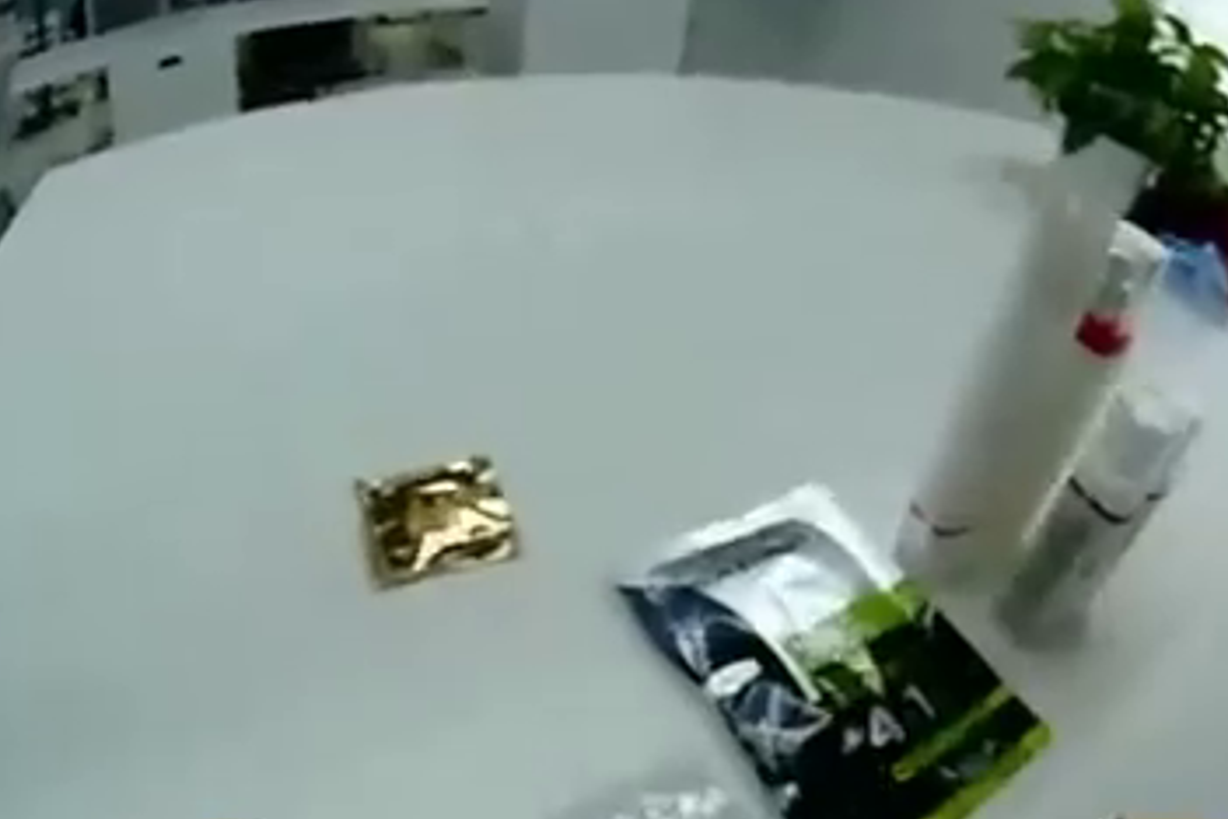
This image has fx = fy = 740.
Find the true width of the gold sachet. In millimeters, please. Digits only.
64
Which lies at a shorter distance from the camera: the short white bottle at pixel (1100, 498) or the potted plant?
short white bottle
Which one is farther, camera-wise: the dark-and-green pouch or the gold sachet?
gold sachet
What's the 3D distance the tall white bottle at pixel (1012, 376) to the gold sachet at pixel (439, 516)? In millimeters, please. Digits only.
235
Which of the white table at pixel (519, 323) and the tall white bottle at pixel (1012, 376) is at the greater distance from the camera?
white table
